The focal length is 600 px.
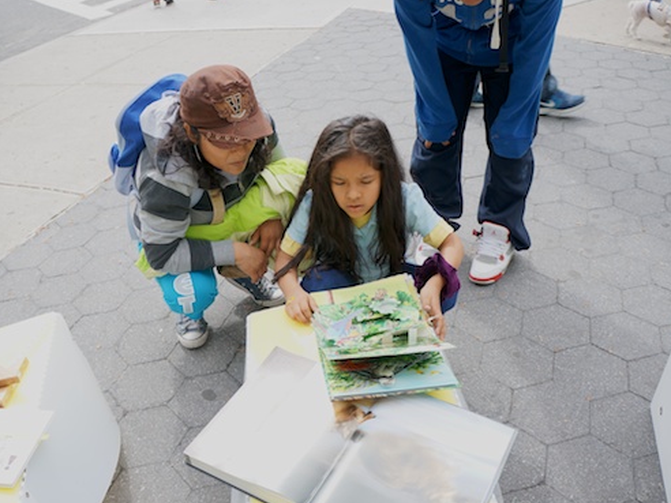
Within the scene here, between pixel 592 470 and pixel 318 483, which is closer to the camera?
pixel 318 483

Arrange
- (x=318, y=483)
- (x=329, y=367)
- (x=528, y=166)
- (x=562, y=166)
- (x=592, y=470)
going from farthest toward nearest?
(x=562, y=166) → (x=528, y=166) → (x=592, y=470) → (x=329, y=367) → (x=318, y=483)

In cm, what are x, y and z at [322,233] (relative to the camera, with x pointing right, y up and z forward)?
(-4, 5, 179)

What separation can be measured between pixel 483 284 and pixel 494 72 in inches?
32.5

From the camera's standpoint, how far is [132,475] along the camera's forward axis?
1.77 m

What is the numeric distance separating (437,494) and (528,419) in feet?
3.00

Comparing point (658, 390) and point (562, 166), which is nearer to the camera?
point (658, 390)

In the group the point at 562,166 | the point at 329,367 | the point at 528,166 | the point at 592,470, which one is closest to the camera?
the point at 329,367

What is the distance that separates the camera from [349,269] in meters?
1.87

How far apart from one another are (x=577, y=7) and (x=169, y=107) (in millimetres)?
4899

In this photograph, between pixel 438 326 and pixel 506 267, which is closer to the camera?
pixel 438 326

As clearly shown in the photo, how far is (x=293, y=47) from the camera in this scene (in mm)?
5201

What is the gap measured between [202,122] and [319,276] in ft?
1.91

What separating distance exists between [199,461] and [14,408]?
52 centimetres

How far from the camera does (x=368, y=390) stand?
1.23m

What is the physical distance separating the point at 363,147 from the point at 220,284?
3.88ft

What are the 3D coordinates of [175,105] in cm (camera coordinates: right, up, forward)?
(-47, 43, 173)

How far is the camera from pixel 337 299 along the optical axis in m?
1.53

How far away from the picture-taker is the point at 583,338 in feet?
7.03

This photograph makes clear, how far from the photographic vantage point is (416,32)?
1.94m

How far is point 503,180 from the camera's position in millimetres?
2289

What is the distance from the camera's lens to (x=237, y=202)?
1982 mm

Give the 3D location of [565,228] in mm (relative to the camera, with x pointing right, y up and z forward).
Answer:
(1025, 103, 2723)
